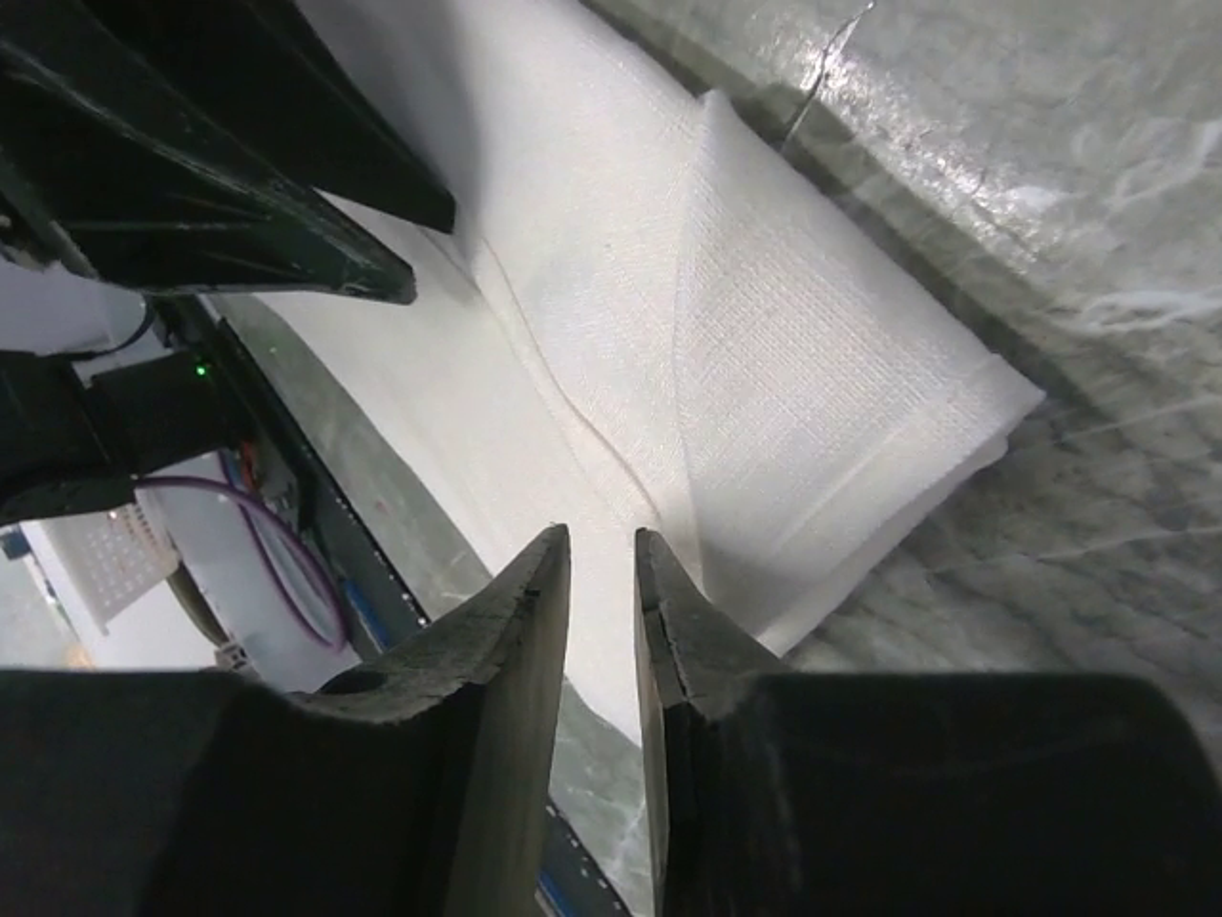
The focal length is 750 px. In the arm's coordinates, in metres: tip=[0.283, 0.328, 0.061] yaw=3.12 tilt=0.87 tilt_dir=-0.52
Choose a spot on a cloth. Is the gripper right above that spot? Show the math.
Cloth: at (655, 335)
Where the gripper would land: (685, 500)
Offset right in the picture ≈ -0.014 m
Offset up in the picture ≈ 0.033 m
Picture right, in the arm's axes = (cos(yaw), sin(yaw)) = (cos(3.12), sin(3.12)) = (-1.000, 0.022)
Picture up, in the arm's axes = (-sin(yaw), cos(yaw)) = (-0.022, -1.000)
Move = offset right × picture right + offset up × picture up = -0.014 × (-1.000, 0.022) + 0.033 × (-0.022, -1.000) = (0.013, -0.033) m
New position = tip + move = (0.283, 0.328) + (0.013, -0.033) = (0.296, 0.295) m
Length of the move = √(0.013² + (-0.033)²) = 0.035 m
Lined up (within 0.02 m)? 0.035 ≥ 0.02, so no
